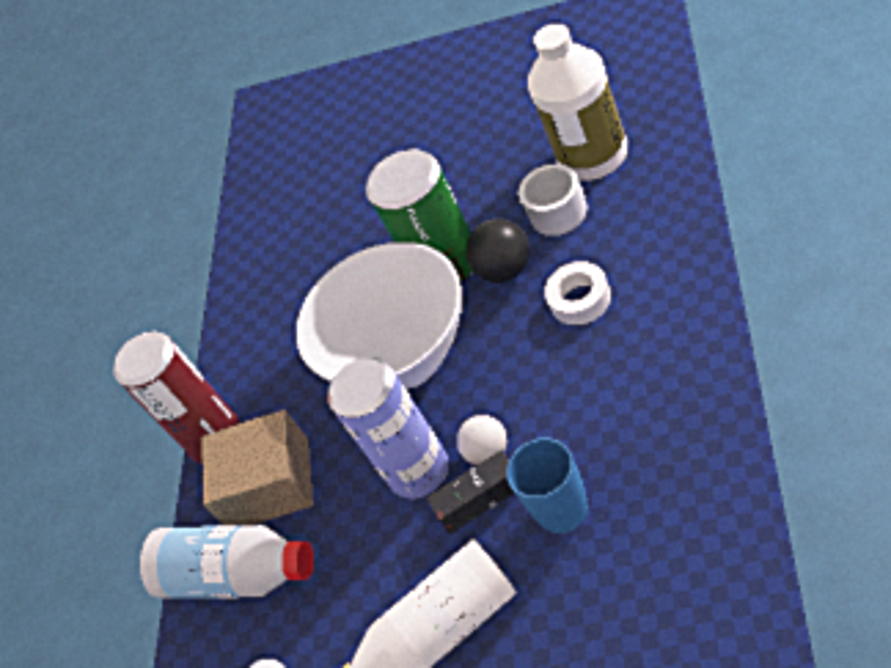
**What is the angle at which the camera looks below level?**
49°

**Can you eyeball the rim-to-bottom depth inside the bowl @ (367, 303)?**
72 mm

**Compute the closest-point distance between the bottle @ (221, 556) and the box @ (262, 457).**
13 mm

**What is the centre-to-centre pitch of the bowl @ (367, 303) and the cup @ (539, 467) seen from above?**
214 mm

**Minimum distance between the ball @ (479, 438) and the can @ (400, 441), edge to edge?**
14 mm

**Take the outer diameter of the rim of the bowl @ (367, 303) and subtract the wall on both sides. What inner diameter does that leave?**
141 mm

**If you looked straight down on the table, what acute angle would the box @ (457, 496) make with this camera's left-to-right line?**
26°

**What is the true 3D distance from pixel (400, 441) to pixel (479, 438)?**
70 mm

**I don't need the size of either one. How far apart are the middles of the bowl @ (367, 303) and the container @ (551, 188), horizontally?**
198 mm

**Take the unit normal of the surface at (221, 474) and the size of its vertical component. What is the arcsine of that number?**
90°

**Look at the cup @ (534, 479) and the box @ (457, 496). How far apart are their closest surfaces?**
16 mm

